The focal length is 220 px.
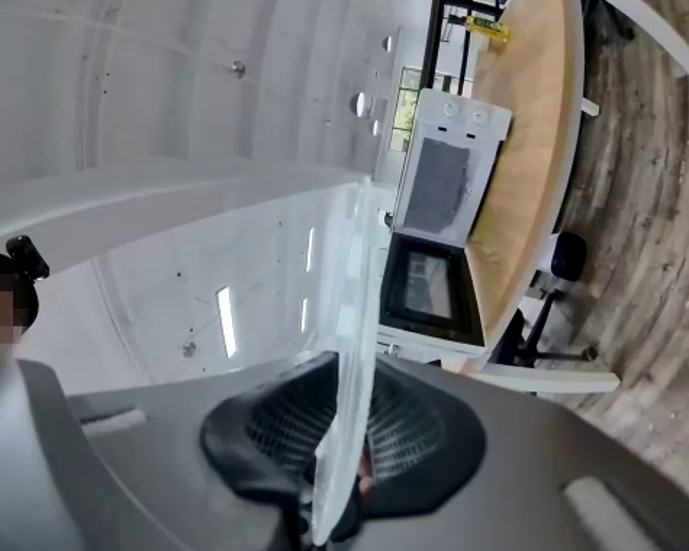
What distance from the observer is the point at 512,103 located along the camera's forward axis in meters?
0.372

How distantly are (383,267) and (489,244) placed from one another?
279 mm

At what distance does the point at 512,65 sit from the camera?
0.340m

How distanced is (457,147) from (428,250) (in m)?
0.303

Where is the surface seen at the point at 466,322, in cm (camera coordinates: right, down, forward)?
(25.6, 10.6, 42.9)

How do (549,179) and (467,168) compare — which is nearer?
(549,179)

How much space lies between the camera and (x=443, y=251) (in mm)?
613

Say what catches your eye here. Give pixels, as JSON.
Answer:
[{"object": "plate", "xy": [353, 353]}]

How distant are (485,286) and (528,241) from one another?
0.544ft

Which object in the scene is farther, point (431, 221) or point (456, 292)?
point (431, 221)

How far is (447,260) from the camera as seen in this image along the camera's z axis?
58.8 cm

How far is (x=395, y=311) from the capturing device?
1.460 ft

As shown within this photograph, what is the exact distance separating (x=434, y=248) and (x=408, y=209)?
0.142 meters

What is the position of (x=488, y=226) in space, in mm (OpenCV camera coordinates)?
(384, -120, 507)

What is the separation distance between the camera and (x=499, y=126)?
15.34 inches

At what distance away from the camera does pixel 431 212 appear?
1.976 ft

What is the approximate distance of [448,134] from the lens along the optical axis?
0.461 meters

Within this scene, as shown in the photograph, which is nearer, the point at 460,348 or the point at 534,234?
the point at 534,234
